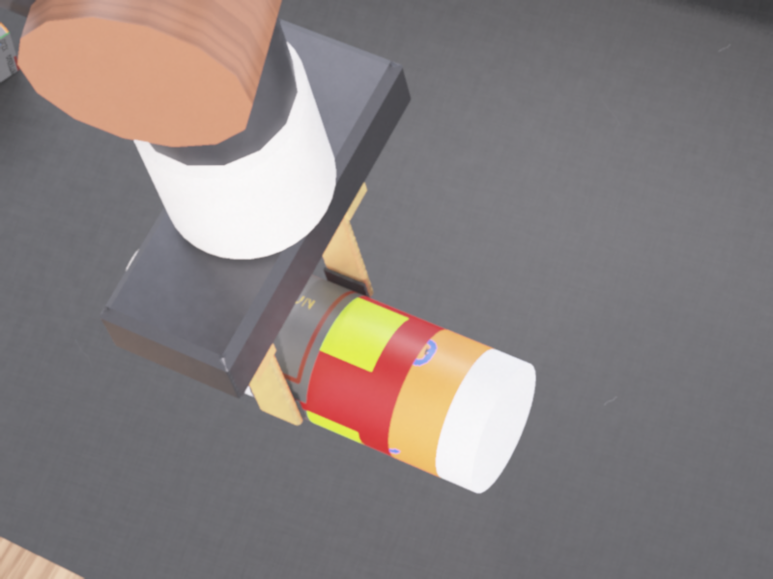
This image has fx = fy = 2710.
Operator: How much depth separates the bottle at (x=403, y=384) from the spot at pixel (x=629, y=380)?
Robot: 0.297 m
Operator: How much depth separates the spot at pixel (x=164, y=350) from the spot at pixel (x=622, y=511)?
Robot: 0.363 m
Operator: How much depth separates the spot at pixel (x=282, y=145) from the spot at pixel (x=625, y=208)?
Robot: 0.485 m
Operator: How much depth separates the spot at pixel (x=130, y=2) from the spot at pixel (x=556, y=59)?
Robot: 0.621 m
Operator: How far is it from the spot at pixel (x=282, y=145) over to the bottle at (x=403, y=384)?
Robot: 0.172 m
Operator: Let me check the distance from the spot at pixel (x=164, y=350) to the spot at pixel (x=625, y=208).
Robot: 0.478 m
